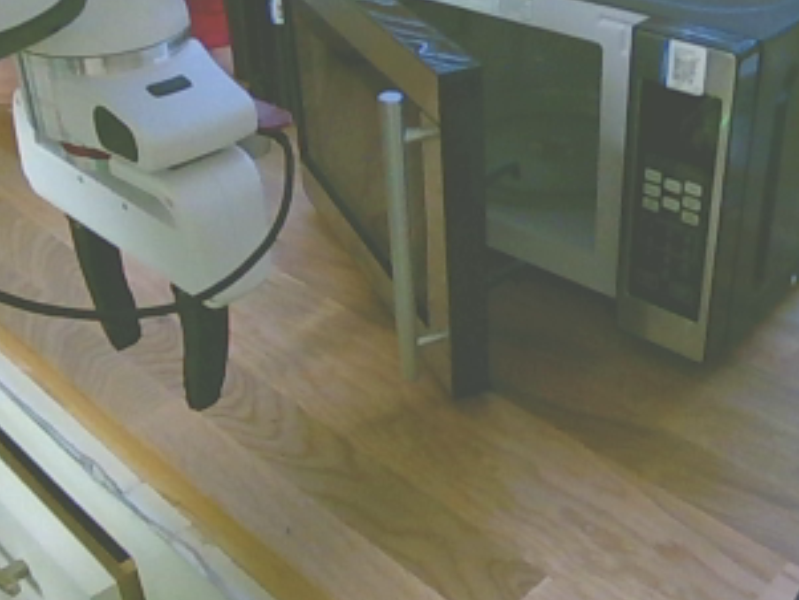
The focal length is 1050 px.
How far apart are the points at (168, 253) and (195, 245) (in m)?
0.039
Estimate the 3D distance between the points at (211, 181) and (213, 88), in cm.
4.8
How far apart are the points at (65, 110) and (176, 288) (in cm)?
11.2
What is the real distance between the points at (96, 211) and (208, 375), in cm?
11.2
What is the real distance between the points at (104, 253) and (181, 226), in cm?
13.6
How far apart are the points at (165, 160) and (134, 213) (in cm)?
7.6
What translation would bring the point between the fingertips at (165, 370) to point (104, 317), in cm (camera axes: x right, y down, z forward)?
-3.9, -3.2, 0.5
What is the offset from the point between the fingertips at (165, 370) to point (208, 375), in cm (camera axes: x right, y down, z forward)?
3.8, -0.2, -4.1
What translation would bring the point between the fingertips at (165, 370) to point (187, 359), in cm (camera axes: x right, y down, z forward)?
3.0, -1.3, -5.3
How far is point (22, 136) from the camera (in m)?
0.615
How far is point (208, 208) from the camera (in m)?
0.510
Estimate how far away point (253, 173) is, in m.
0.528
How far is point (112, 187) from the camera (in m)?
0.561
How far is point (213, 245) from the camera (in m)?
0.516
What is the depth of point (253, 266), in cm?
53.8
